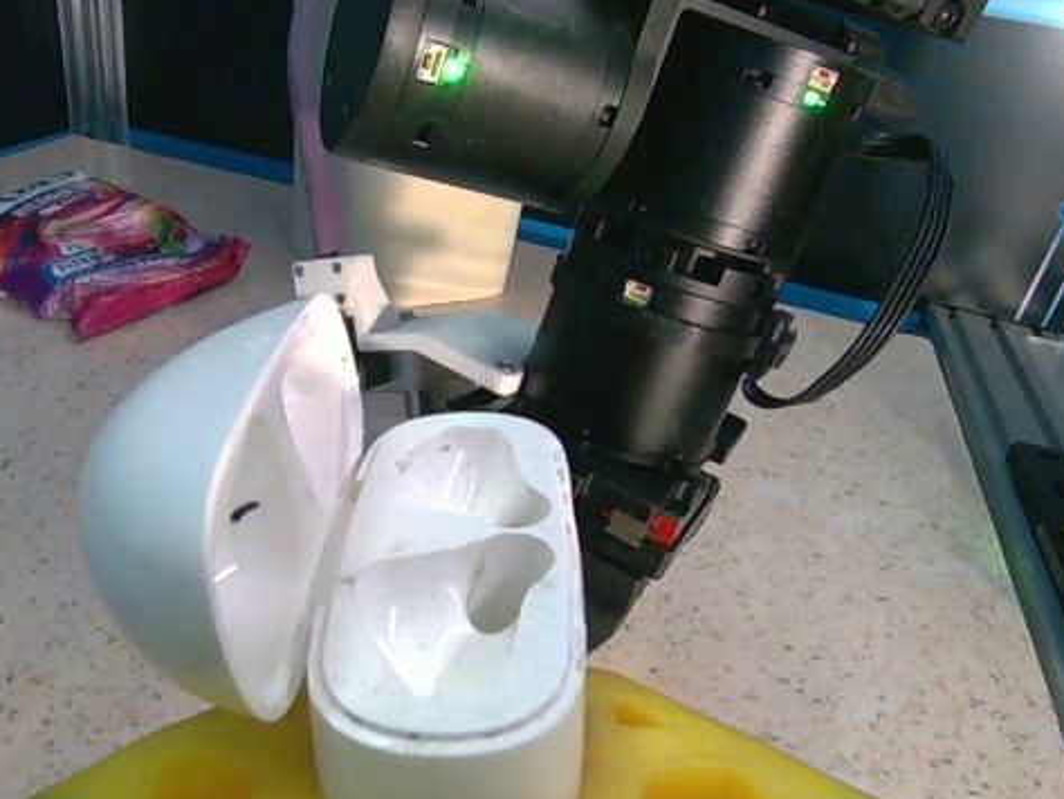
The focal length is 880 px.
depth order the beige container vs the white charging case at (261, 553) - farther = The beige container.
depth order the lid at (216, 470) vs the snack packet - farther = The snack packet.
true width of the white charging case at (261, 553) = 44 millimeters.
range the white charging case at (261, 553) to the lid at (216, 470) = 9 millimeters.
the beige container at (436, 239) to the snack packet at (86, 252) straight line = 196 millimeters.
